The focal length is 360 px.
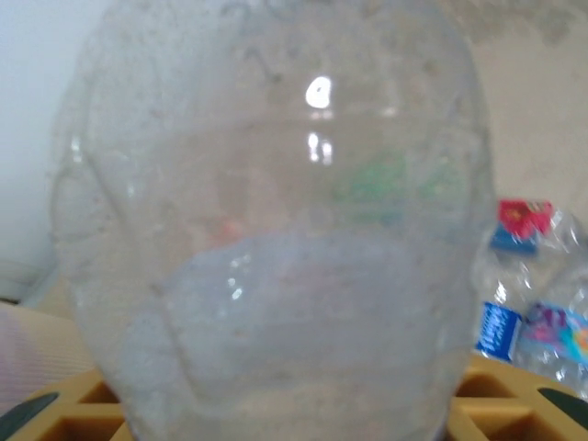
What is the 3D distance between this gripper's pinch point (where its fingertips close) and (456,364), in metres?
0.040

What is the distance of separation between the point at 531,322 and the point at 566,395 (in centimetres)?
29.4

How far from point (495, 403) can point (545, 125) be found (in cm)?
45.3

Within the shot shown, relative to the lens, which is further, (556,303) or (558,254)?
(558,254)

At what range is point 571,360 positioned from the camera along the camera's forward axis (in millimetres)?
275

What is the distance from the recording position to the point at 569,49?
1.418 feet

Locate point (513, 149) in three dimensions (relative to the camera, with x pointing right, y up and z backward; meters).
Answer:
(0.255, 0.079, -0.406)

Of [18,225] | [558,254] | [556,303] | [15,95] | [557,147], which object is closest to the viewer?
[556,303]

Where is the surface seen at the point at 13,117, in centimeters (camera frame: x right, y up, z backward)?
(-39.7, 14.5, -50.8)

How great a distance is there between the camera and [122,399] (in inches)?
2.81

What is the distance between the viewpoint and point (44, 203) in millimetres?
594

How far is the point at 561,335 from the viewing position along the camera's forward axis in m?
0.283

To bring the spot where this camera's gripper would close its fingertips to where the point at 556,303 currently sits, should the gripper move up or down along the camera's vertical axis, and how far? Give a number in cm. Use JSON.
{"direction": "down", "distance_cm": 3.9}

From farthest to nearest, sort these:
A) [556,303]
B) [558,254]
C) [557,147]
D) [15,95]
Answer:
1. [15,95]
2. [557,147]
3. [558,254]
4. [556,303]

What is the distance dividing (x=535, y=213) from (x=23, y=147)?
66.6 centimetres

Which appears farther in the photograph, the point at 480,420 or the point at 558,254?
the point at 558,254

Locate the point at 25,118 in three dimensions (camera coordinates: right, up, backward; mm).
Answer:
(-389, 146, -520)

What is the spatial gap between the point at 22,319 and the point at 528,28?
2.083ft

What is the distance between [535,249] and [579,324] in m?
0.072

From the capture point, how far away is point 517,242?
32.1cm

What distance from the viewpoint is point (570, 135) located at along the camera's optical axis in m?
0.392

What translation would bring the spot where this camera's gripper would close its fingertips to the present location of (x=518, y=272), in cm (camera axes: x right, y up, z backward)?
(20.5, -1.5, -22.5)

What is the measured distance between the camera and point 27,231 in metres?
0.592

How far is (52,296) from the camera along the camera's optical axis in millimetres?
540

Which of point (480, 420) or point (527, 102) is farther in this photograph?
point (527, 102)

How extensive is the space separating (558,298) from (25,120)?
0.694 m

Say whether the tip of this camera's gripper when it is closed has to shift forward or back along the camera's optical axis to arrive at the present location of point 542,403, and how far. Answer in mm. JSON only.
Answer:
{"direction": "back", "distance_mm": 36}
